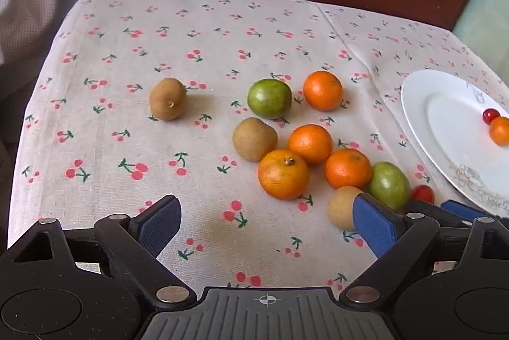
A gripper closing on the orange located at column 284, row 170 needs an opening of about 3.1cm.
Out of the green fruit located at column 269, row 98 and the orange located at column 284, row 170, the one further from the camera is the green fruit.
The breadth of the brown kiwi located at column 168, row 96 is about 2.5cm.
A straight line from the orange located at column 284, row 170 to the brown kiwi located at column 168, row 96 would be 9.0cm long.
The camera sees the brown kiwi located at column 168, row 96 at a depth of 20.6cm.
